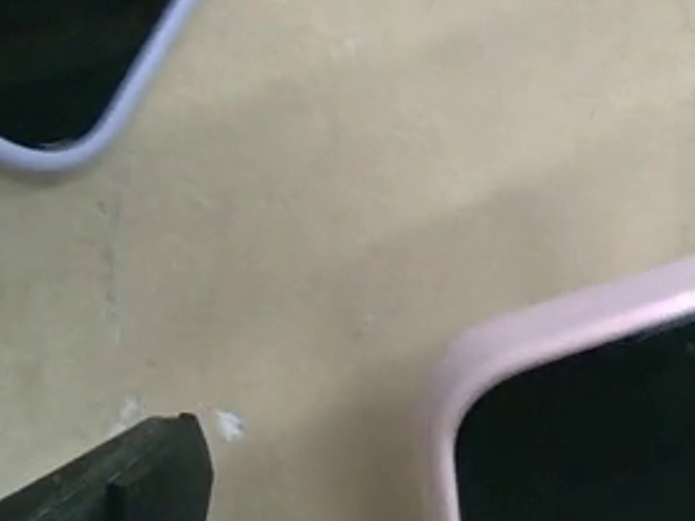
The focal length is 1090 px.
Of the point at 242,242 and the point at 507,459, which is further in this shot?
the point at 242,242

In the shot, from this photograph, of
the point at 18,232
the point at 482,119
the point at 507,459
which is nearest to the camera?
the point at 507,459

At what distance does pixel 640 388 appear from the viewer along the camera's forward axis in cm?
16.8

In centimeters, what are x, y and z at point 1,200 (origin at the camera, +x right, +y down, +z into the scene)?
(-5.5, -1.0, 18.8)

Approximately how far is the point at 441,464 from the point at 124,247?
0.071 m

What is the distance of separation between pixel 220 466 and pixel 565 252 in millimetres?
106

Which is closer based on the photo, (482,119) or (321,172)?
(321,172)

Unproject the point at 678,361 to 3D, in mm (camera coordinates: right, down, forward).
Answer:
(53, 16, 168)

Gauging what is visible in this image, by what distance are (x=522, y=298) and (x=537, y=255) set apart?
0.038 ft

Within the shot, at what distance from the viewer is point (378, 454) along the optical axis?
23.6 centimetres

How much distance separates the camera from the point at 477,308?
0.829 feet

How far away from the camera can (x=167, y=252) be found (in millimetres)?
205

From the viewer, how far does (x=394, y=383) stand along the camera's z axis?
0.238 metres

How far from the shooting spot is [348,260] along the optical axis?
0.230 m

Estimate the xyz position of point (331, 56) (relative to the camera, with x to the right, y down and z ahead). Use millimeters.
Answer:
(-3, -42, 226)

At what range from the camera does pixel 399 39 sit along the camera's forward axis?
236mm

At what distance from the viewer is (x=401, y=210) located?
23.8 centimetres

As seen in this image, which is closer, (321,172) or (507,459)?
(507,459)

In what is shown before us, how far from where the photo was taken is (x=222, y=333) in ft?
0.698

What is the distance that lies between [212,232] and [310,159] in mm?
27

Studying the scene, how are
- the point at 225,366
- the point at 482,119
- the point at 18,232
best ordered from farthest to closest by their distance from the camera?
the point at 482,119 > the point at 225,366 > the point at 18,232

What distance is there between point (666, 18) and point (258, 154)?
14.0 centimetres
